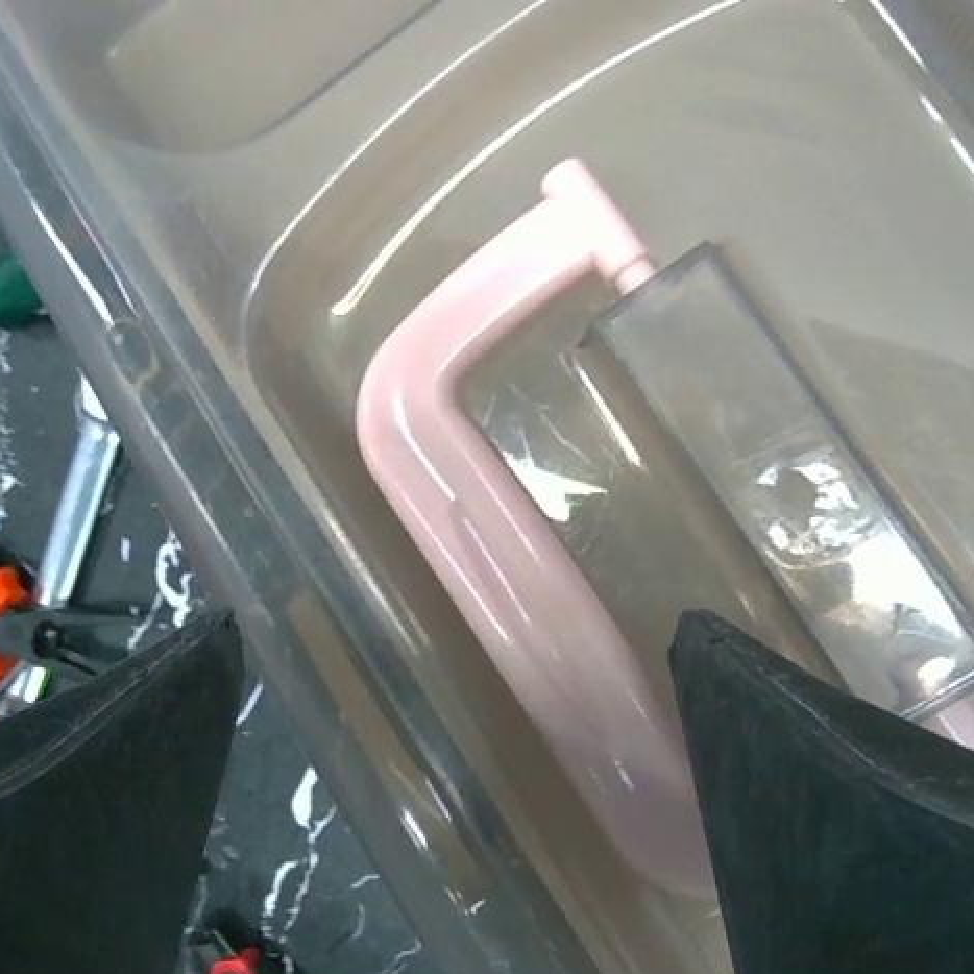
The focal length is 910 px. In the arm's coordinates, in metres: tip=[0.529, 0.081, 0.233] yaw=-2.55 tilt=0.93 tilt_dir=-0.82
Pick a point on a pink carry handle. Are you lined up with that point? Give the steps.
Pink carry handle: pixel (468, 512)
Where the gripper would land if lowered vertically: (461, 623)
Offset right in the image ≈ 0.001 m
Offset up in the image ≈ 0.019 m
Image right, in the arm's axes = (cos(yaw), sin(yaw)) = (cos(-2.55), sin(-2.55)) = (-0.830, -0.558)
Image up, in the arm's axes = (-sin(yaw), cos(yaw)) = (0.558, -0.830)
Move = offset right × image right + offset up × image up = 0.001 × (-0.830, -0.558) + 0.019 × (0.558, -0.830) = (0.010, -0.016) m
New position = tip + move = (0.529, 0.081) + (0.010, -0.016) = (0.539, 0.065) m
Distance to move = √(0.010² + (-0.016)²) = 0.019 m
Lined up (within 0.02 m)? 0.019 < 0.02, so yes
